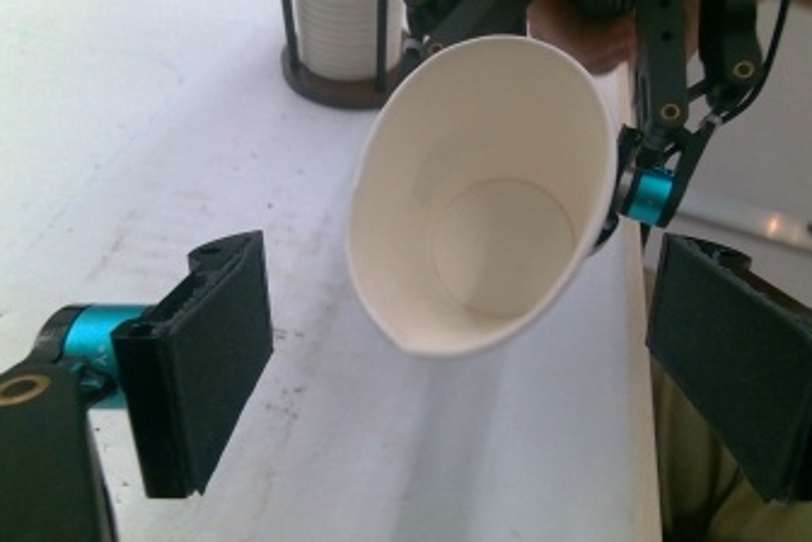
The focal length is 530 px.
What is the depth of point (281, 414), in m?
0.220
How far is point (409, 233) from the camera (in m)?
0.146
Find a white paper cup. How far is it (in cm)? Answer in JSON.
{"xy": [482, 194], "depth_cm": 14.8}
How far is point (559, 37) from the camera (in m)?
0.192
